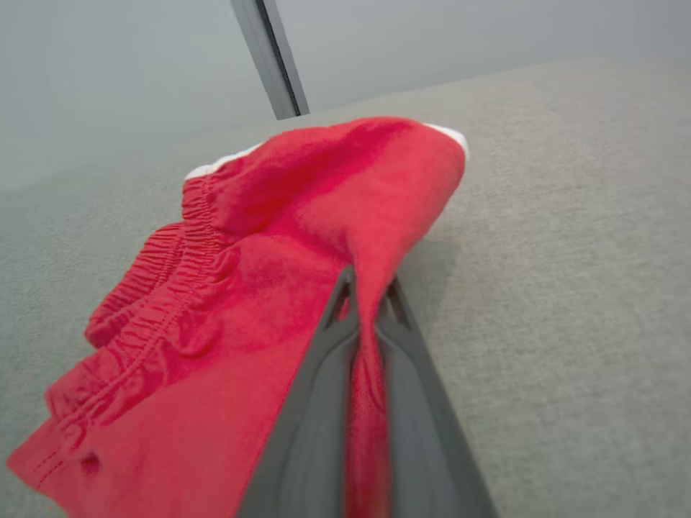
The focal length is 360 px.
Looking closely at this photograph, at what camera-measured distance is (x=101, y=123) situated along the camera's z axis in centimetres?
66.1

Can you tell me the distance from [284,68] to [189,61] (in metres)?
0.15

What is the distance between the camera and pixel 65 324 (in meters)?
0.20

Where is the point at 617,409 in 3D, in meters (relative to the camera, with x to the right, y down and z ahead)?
(0.094, 0.053, 0.113)

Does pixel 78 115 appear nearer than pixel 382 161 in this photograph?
No

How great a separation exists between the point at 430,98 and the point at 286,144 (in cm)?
23.3

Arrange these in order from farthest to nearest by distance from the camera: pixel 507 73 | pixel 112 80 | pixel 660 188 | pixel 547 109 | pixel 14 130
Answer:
1. pixel 14 130
2. pixel 112 80
3. pixel 507 73
4. pixel 547 109
5. pixel 660 188

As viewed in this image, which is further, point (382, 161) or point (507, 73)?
point (507, 73)

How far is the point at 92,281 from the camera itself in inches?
8.93

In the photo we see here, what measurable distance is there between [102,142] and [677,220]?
84.4 cm

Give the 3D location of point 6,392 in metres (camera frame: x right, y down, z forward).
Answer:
(-0.173, 0.068, 0.183)

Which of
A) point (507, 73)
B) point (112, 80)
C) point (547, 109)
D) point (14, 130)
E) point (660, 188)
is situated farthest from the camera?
point (14, 130)

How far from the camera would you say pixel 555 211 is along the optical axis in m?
0.18

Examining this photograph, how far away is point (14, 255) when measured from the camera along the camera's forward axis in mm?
281

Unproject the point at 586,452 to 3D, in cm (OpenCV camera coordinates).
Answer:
(7.9, 6.4, 10.8)

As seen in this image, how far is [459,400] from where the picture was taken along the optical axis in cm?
12.9

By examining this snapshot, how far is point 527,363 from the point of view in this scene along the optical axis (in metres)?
0.13

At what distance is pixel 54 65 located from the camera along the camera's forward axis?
0.59 meters

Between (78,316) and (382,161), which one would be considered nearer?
(382,161)

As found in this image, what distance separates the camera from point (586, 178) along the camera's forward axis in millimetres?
191

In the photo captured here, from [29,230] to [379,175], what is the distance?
336 millimetres

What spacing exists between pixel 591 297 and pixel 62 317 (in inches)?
10.94

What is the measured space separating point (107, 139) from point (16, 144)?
0.19 metres
